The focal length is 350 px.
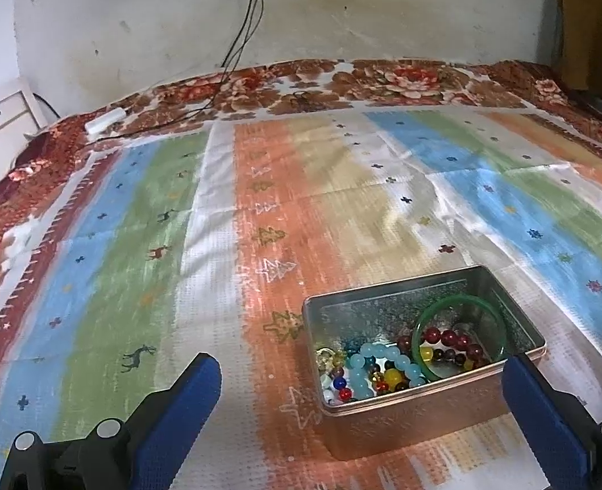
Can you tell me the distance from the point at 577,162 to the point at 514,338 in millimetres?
631

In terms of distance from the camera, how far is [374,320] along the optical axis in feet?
0.822

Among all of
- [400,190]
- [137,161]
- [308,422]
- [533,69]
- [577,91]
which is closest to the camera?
[308,422]

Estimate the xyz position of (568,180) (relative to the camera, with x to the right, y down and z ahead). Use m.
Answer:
(0.477, -0.127, 0.490)

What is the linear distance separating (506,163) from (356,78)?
24.26 inches

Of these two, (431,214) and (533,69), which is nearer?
(431,214)

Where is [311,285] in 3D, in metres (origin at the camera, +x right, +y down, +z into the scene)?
(0.010, 0.039, 0.339)

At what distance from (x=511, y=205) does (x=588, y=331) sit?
0.249 metres

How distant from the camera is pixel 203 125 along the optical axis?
822mm

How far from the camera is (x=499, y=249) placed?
349mm

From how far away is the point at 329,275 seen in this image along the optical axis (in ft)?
1.145

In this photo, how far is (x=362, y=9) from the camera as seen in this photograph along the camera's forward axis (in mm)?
975

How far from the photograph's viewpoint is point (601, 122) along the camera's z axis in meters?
0.775

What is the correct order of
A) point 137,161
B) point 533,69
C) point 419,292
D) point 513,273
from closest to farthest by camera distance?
1. point 419,292
2. point 513,273
3. point 137,161
4. point 533,69

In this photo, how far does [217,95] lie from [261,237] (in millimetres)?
756

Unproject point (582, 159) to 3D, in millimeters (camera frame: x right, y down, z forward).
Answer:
(619, -205, 579)

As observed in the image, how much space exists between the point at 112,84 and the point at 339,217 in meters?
1.065

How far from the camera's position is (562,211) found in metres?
0.409

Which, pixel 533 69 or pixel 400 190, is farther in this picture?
pixel 533 69

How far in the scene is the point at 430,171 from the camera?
52.4 cm

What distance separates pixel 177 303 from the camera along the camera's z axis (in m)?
0.328

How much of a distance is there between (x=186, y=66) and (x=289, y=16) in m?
0.372

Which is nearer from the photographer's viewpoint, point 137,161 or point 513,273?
point 513,273
